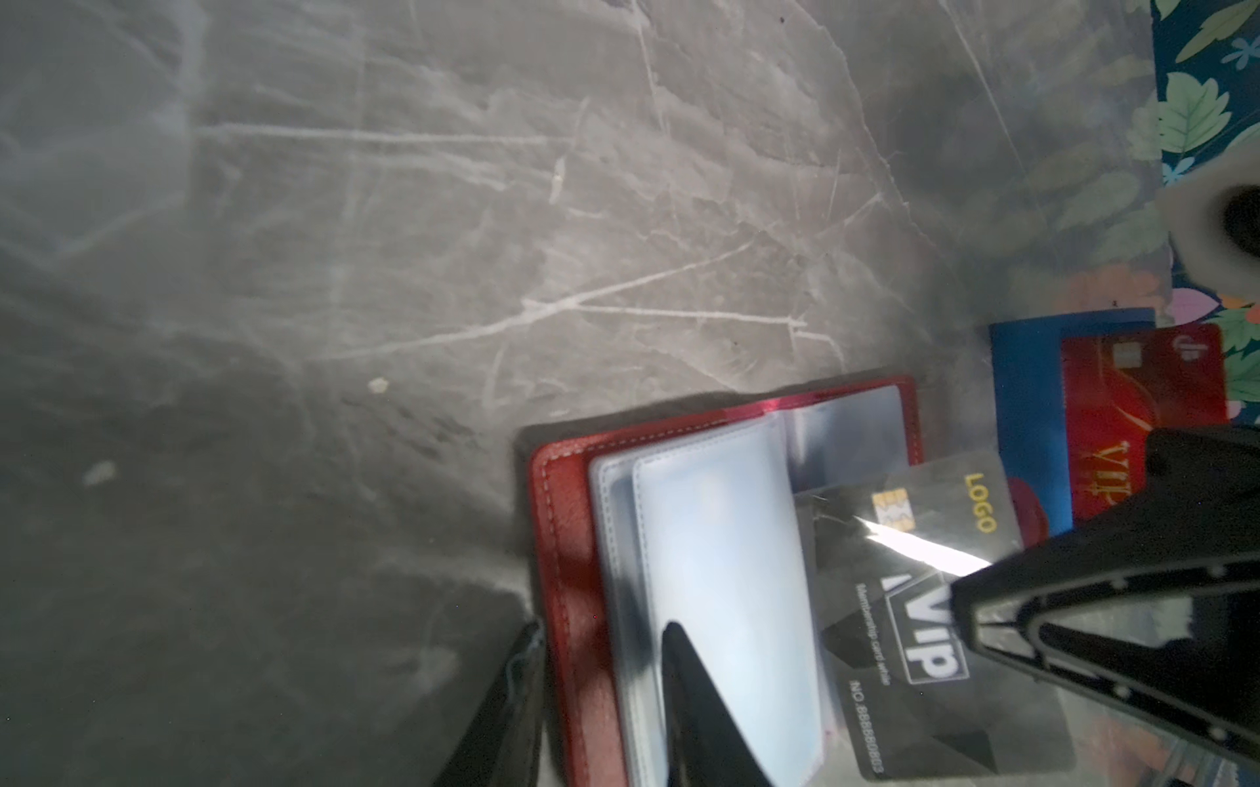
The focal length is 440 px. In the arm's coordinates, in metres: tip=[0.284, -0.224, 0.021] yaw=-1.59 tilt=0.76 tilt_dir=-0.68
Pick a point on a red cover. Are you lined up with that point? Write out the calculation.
Red cover: pixel (565, 532)
Where the gripper would land if lowered straight down: (604, 633)
Gap right in the picture ≈ -0.009 m
Gap up in the picture ≈ 0.022 m
Picture right, in the arm's axes = (cos(yaw), sin(yaw)) = (cos(-1.59), sin(-1.59)) = (-0.019, -1.000)
Picture up, in the arm's axes = (-sin(yaw), cos(yaw)) = (1.000, -0.019)
Move = gap right · picture right + gap up · picture up = -0.009 · (-0.019, -1.000) + 0.022 · (1.000, -0.019) = (0.022, 0.009) m
Target = tip + move = (0.284, -0.224) + (0.022, 0.009) = (0.306, -0.215) m
Length of the move = √(0.022² + 0.009²) = 0.024 m
Lined up (within 0.02 m)? 0.024 ≥ 0.02, so no
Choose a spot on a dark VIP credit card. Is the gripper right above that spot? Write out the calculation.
Dark VIP credit card: pixel (907, 613)
Where the gripper would land if lowered straight down: (604, 633)
Gap right in the picture ≈ 0.085 m
Gap up in the picture ≈ -0.005 m (measured parallel to the ground, though from here the point appears above the landing spot)
Picture right, in the arm's axes = (cos(yaw), sin(yaw)) = (cos(-1.59), sin(-1.59)) = (-0.019, -1.000)
Picture up, in the arm's axes = (-sin(yaw), cos(yaw)) = (1.000, -0.019)
Move = gap right · picture right + gap up · picture up = 0.085 · (-0.019, -1.000) + (-0.005) · (1.000, -0.019) = (-0.007, -0.085) m
Target = tip + move = (0.284, -0.224) + (-0.007, -0.085) = (0.277, -0.309) m
Length of the move = √((-0.007)² + (-0.085)²) = 0.085 m
Lined up (within 0.02 m)? 0.085 ≥ 0.02, so no
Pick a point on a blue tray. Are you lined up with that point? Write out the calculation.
Blue tray: pixel (1029, 408)
Where the gripper would land if lowered straight down: (604, 633)
Gap right in the picture ≈ 0.228 m
Gap up in the picture ≈ 0.053 m
Picture right, in the arm's axes = (cos(yaw), sin(yaw)) = (cos(-1.59), sin(-1.59)) = (-0.019, -1.000)
Picture up, in the arm's axes = (-sin(yaw), cos(yaw)) = (1.000, -0.019)
Move = gap right · picture right + gap up · picture up = 0.228 · (-0.019, -1.000) + 0.053 · (1.000, -0.019) = (0.049, -0.229) m
Target = tip + move = (0.284, -0.224) + (0.049, -0.229) = (0.333, -0.453) m
Length of the move = √(0.049² + (-0.229)²) = 0.234 m
Lined up (within 0.02 m)? 0.234 ≥ 0.02, so no
